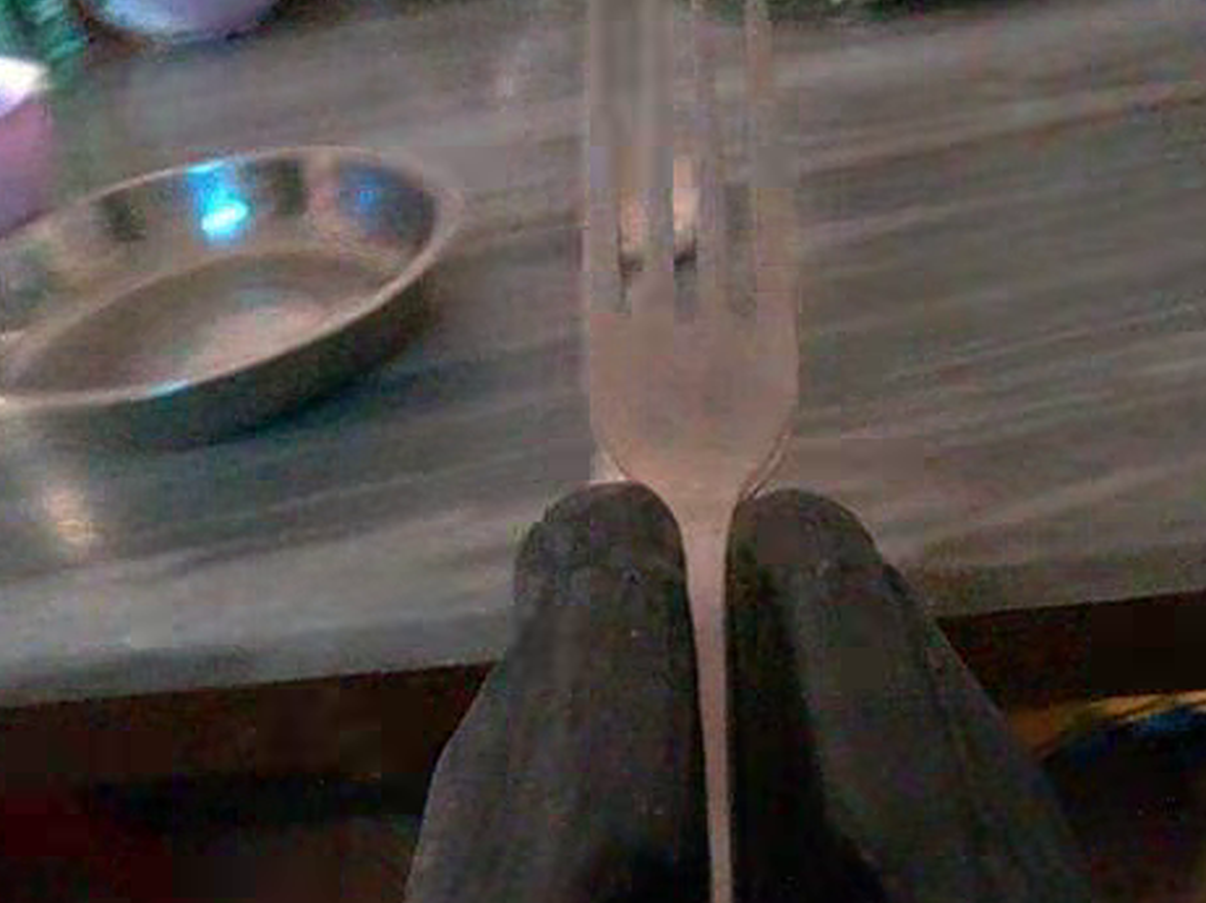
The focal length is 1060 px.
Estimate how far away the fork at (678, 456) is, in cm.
11.6
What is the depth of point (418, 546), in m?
0.235
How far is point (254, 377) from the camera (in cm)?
25.8
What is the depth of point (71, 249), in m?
0.337
